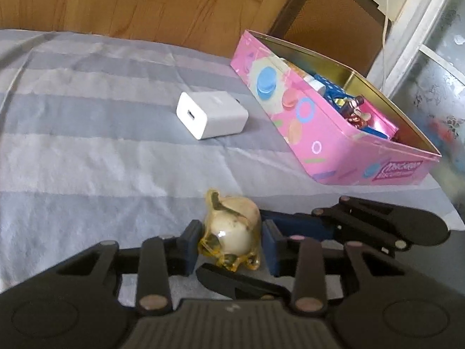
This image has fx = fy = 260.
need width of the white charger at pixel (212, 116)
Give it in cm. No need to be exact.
Approximately 7 cm.
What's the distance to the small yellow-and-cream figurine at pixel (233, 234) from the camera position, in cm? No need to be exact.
Its depth is about 13 cm.
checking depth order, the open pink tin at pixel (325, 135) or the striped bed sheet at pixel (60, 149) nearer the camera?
That would be the striped bed sheet.
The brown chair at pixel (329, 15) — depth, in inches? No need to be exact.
19 in or so.
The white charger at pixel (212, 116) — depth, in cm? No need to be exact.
Somewhere near 23 cm.
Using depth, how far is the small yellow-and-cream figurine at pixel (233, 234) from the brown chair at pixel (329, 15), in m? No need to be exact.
It comes to 0.54 m.
